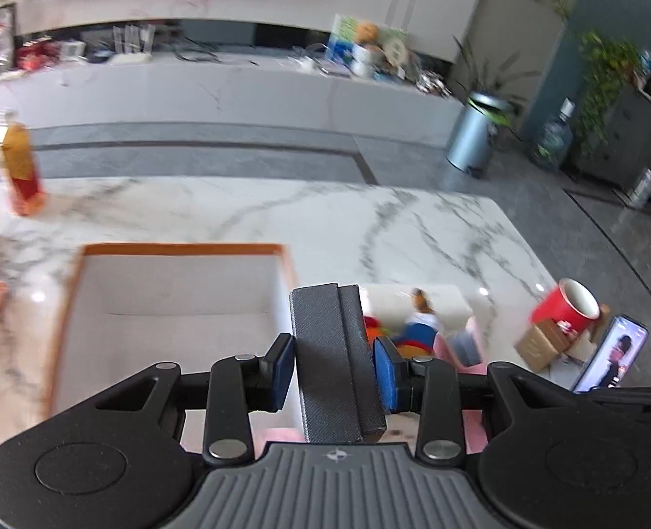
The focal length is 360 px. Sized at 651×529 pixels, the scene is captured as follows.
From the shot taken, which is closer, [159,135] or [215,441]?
[215,441]

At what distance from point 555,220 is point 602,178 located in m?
1.436

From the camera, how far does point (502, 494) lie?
0.151ft

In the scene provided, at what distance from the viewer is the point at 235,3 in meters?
1.427

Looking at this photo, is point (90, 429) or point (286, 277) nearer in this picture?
point (90, 429)

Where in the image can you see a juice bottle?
[18,169]

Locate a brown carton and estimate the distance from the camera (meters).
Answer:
(542, 344), 0.434 meters

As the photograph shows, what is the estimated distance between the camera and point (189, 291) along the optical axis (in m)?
0.378

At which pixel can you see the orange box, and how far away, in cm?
(178, 250), 33.6 cm

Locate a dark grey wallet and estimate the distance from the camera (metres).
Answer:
(332, 359), 0.138 metres

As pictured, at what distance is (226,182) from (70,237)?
29.0 cm

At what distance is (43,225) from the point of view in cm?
45.0

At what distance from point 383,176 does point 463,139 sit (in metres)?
0.593

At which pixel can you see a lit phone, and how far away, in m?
[611, 352], 0.350 m

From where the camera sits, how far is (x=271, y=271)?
1.268 ft

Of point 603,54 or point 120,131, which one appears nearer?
point 120,131

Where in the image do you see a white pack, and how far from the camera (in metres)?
(393, 294), 0.468 metres

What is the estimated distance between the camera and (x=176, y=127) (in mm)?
1566

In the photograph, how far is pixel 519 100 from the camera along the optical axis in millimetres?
2160

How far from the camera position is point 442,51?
181.7 cm

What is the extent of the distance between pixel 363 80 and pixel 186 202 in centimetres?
145.5

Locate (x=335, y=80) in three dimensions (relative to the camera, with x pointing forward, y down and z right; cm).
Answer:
(162.5, -90.1, 4.4)

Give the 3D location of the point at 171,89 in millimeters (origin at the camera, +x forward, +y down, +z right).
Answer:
(1470, -821, -736)
